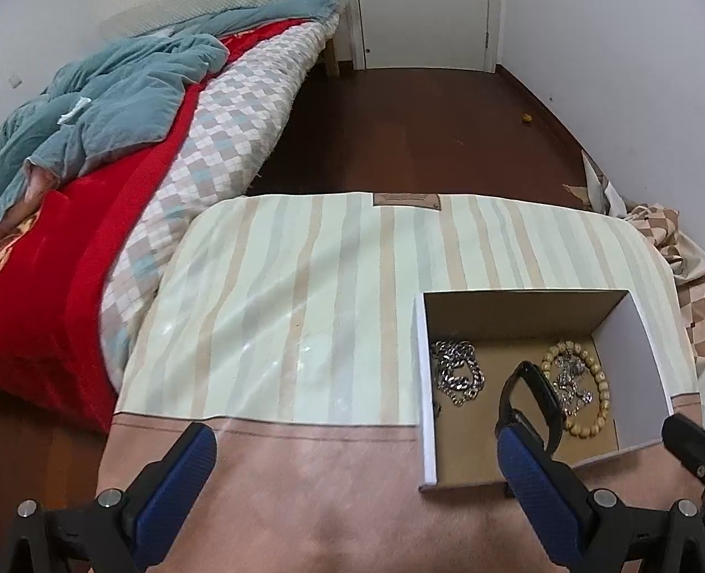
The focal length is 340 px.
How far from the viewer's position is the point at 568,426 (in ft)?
0.686

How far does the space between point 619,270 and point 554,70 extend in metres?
1.500

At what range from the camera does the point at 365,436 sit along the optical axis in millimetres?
231

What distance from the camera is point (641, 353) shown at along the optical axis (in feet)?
0.603

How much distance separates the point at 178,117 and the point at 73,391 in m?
0.487

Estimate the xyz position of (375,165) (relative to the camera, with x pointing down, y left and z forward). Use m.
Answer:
(-0.444, -0.082, 1.196)

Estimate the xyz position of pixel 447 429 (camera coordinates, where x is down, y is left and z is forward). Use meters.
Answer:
(0.103, -0.070, 0.227)

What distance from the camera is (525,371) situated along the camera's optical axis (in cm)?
23.8

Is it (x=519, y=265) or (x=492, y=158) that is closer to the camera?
(x=519, y=265)

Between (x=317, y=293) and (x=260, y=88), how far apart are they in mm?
587

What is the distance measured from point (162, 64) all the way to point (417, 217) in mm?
655

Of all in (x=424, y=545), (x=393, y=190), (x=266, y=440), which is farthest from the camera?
(x=393, y=190)

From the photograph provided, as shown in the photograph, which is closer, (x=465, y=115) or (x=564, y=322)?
(x=564, y=322)

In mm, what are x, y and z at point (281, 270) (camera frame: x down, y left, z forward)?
(-16, 68, 323)

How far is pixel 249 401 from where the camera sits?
0.826 feet

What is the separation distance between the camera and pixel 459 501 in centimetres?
19.5

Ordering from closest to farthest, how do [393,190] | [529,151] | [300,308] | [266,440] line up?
[266,440]
[300,308]
[393,190]
[529,151]

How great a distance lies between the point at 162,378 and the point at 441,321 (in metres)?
0.242

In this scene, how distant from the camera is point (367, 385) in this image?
25.5 cm

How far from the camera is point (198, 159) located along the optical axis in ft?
1.518

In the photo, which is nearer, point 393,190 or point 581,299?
point 581,299

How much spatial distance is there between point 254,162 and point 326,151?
825 mm

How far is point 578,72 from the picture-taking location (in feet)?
3.258
